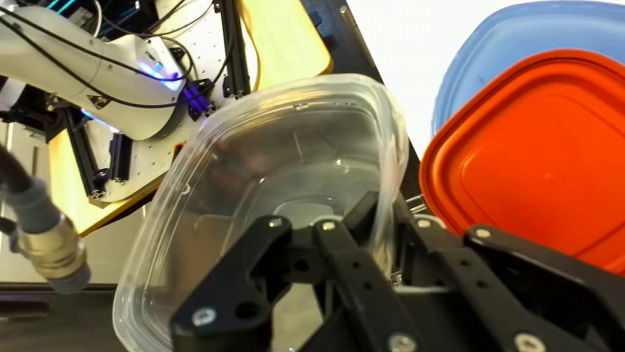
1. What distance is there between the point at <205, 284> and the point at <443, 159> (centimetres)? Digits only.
25.2
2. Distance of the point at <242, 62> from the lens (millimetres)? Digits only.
657
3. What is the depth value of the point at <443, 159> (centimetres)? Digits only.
30.3
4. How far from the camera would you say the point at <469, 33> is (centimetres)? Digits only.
34.4
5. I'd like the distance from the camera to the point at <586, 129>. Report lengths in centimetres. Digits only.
26.4
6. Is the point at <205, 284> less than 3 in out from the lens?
No.
